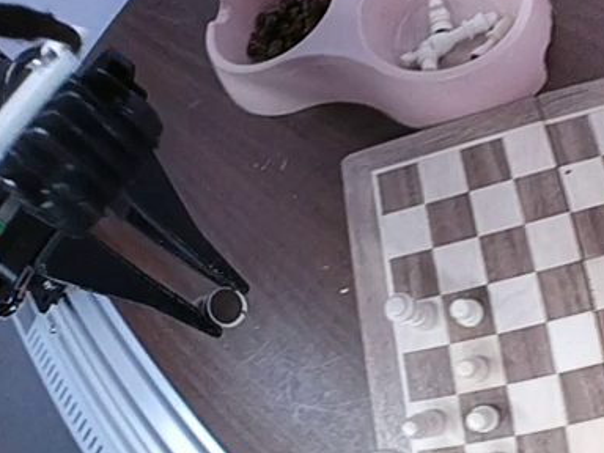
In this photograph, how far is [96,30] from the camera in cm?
68.6

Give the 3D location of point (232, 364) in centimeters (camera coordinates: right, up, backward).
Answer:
(-5.6, -10.6, -40.4)

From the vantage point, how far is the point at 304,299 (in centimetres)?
38.9

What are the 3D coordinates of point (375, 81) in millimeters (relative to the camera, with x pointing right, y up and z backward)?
(51, 104, -370)

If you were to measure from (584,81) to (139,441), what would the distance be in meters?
0.46

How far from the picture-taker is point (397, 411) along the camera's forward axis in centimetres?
30.8

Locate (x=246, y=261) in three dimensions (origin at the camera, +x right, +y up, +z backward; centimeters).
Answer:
(-4.5, -2.8, -42.6)

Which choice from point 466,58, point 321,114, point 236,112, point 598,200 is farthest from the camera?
point 236,112

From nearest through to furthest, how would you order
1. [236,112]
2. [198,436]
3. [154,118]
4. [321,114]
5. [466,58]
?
[154,118], [466,58], [198,436], [321,114], [236,112]

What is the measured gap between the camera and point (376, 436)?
309mm

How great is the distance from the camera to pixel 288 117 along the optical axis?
1.475 feet

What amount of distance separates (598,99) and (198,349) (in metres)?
0.35

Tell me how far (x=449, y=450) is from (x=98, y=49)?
63.5 cm

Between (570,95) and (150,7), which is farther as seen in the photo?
(150,7)

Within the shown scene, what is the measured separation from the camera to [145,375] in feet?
1.46

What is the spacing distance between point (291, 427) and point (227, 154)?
0.24m

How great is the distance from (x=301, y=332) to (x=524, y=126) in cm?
21.2

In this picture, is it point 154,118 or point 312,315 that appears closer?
point 154,118

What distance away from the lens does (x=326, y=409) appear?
35.6 centimetres

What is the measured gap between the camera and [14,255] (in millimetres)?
165

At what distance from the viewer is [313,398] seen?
0.36m

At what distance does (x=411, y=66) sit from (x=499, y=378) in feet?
0.76

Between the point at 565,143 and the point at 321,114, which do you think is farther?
the point at 321,114
